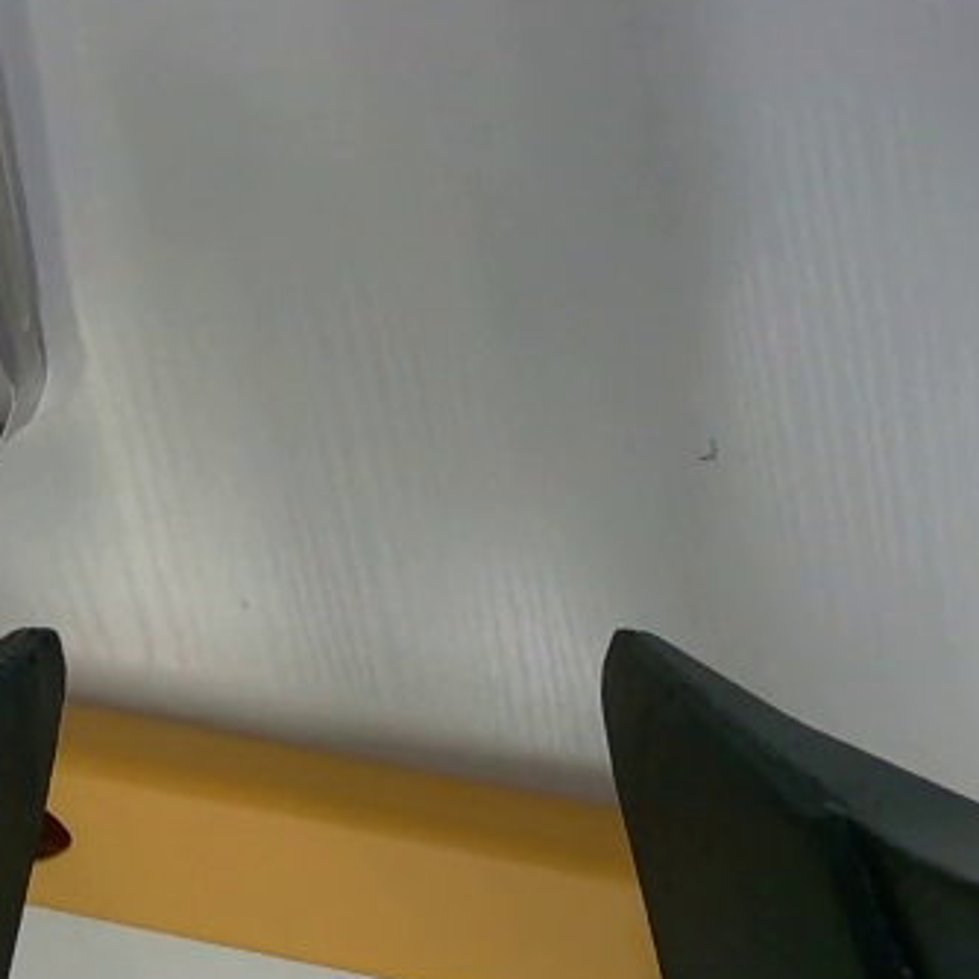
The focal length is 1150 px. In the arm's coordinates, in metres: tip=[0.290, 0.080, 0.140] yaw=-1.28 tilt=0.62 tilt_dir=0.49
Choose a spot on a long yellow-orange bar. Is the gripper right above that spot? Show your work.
Long yellow-orange bar: at (224, 839)
Where the gripper would land: (409, 446)
Gap right in the picture ~ -0.043 m
Gap up in the picture ~ -0.094 m
Picture right, in the arm's axes = (cos(yaw), sin(yaw)) = (cos(-1.28), sin(-1.28)) = (0.287, -0.958)
Picture up, in the arm's axes = (-sin(yaw), cos(yaw)) = (0.958, 0.287)
Move = gap right * picture right + gap up * picture up = -0.043 * (0.287, -0.958) + (-0.094) * (0.958, 0.287) = (-0.102, 0.014) m
Target = tip + move = (0.290, 0.080) + (-0.102, 0.014) = (0.188, 0.094) m
Distance to move = sqrt((-0.102)**2 + 0.014**2) = 0.103 m
Lined up (within 0.02 m)? 0.103 >= 0.02, so no
